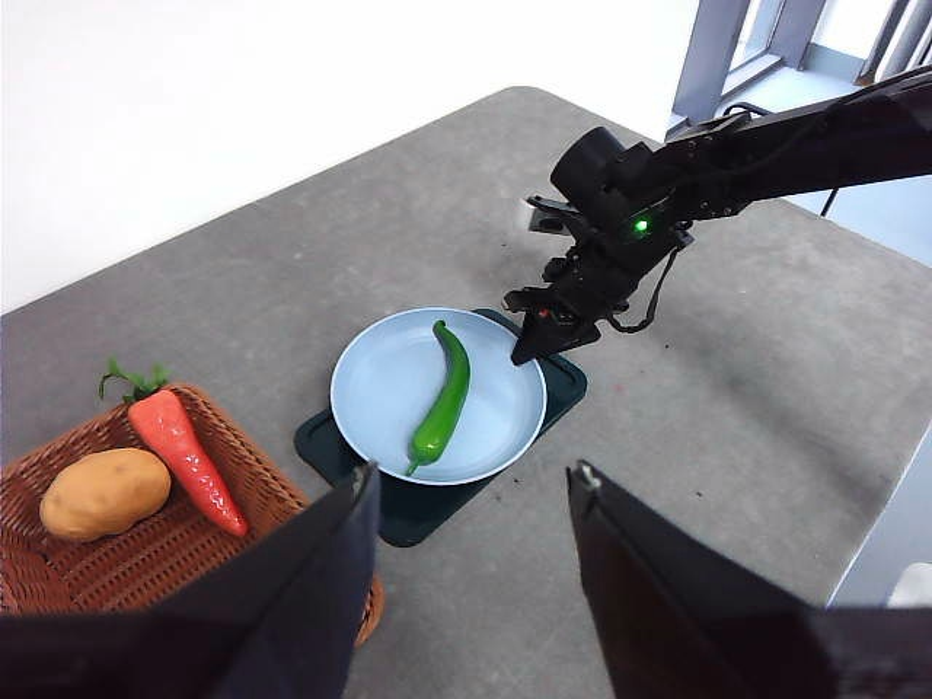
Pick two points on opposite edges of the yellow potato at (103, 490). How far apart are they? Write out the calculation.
Actual size ≈ 6.3 cm
Opposite edges: (94, 455), (115, 534)
Size in pixels = √((115 - 94)² + (534 - 455)²) = 82 px
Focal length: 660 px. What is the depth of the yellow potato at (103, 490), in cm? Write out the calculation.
Distance from the camera = focal length × actual size / size in pixels = 660 × 6.3 / 82 = 50.7 cm
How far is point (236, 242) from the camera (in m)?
0.826
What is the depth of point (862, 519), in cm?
59.6
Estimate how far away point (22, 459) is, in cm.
51.8
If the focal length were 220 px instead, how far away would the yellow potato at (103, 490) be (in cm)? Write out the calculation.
Distance from the camera = focal length × actual size / size in pixels = 220 × 6.3 / 82 = 16.9 cm
